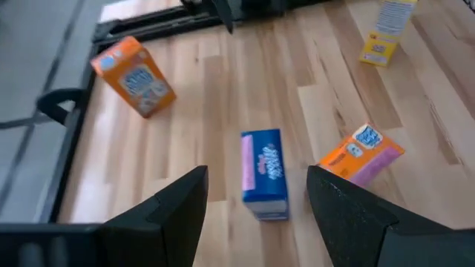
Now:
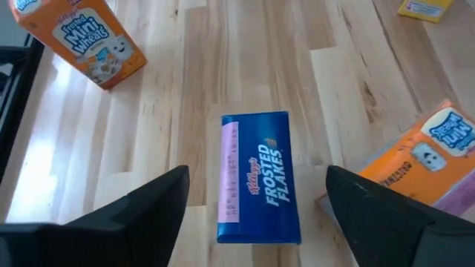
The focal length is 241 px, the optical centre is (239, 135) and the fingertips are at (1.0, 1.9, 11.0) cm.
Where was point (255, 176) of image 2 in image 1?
[262, 164]
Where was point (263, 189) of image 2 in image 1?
[267, 171]
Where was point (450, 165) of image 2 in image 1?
[364, 154]
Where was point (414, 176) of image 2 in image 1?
[346, 160]
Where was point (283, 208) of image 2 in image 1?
[278, 180]
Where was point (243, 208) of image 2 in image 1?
[257, 181]
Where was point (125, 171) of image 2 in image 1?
[164, 178]
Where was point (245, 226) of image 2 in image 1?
[258, 190]
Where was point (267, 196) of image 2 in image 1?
[269, 175]
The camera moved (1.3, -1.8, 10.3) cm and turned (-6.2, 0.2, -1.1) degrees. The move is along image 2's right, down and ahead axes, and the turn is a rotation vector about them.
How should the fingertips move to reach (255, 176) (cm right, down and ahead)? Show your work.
Same point in image 1: (262, 164)
Lens distortion: small
With the camera's turn undone = (262, 164) rotated by (6.2, -0.2, 1.1) degrees = (261, 138)
Parallax in y = 138 - 176 = -38 px
Pixels from centre = 138 - 135 = 3 px
Depth = (focal length * move down - pixels from centre * move ahead) / parallax = (241 * (-1.8) - 3 * 10.3) / (-38) = (-433.8 - 30.9) / (-38) = -464.7 / (-38) = 12.2 cm
Right of the camera = (x - centre x) * depth / focal length = (255 - 239) * 12.2 / 241 = 0.8 cm
Down from the camera = (y - centre y) * depth / focal length = (176 - 135) * 12.2 / 241 = 2.1 cm
From the fingertips = (right, down, depth) - fingertips = (0.8, 2.1, 12.2) - (1.0, 1.9, 11.0) = (-0.2, 0.2, 1.2) cm
Between the fingers? maybe
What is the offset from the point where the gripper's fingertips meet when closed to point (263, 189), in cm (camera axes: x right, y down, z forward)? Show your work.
Same point in image 1: (267, 171)
Lens distortion: small
With the camera's turn undone = (267, 171) rotated by (6.2, -0.2, 1.1) degrees = (265, 145)
Parallax in y = 145 - 189 = -44 px
Pixels from centre = 145 - 135 = 10 px
Depth = (focal length * move down - pixels from centre * move ahead) / parallax = (241 * (-1.8) - 10 * 10.3) / (-44) = (-433.8 - 103) / (-44) = -536.8 / (-44) = 12.2 cm
Right of the camera = (x - centre x) * depth / focal length = (263 - 239) * 12.2 / 241 = 1.2 cm
Down from the camera = (y - centre y) * depth / focal length = (189 - 135) * 12.2 / 241 = 2.7 cm
From the fingertips = (right, down, depth) - fingertips = (1.2, 2.7, 12.2) - (1.0, 1.9, 11.0) = (0.2, 0.8, 1.2) cm
Between the fingers? maybe
